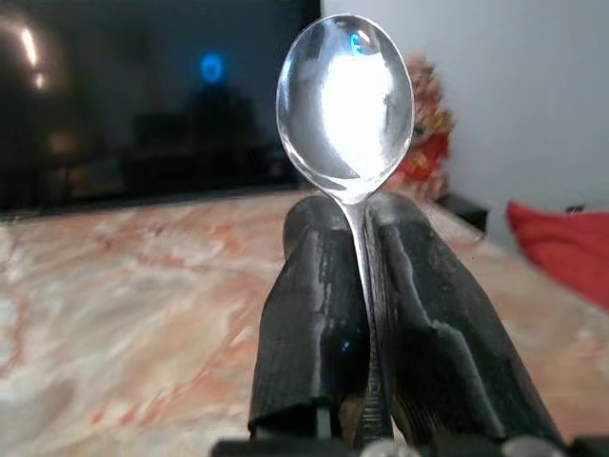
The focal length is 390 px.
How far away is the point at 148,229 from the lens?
2.315 ft

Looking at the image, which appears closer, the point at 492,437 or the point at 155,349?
the point at 492,437

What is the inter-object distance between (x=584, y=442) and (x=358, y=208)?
63mm

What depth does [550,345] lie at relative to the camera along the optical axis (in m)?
0.334

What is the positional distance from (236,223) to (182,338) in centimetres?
34.8

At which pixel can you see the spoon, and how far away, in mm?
(344, 106), 105 mm

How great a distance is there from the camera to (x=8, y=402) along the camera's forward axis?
0.312 m

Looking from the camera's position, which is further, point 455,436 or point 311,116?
point 311,116

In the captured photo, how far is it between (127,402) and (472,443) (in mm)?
307

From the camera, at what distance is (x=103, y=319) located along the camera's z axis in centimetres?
41.9

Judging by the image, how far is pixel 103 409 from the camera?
29.5 cm

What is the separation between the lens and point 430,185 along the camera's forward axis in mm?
1247

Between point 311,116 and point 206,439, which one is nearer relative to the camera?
point 311,116

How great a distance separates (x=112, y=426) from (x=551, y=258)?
0.848 metres

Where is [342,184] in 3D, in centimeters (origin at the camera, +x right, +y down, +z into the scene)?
(1.0, -1.1, 10.3)

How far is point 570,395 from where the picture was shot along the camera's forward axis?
0.926 ft

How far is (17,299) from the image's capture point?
0.479 m

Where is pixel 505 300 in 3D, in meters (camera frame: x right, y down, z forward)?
(0.211, 0.080, 0.403)
